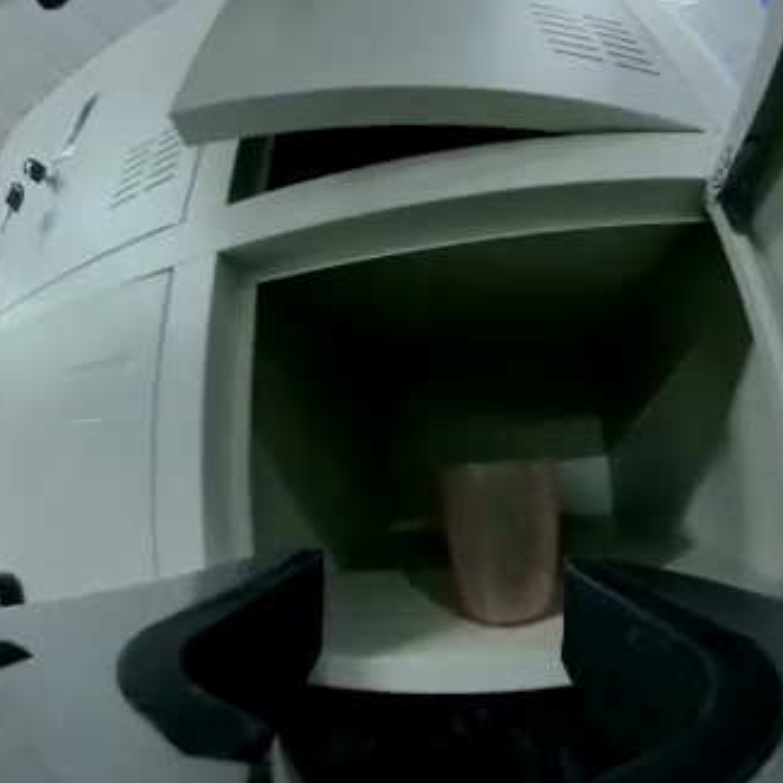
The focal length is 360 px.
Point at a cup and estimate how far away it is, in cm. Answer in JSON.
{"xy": [502, 543], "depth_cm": 19.1}
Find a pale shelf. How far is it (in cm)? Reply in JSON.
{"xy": [379, 620], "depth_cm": 20.5}
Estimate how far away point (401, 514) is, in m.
0.50
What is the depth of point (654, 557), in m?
0.26
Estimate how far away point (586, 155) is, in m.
0.14
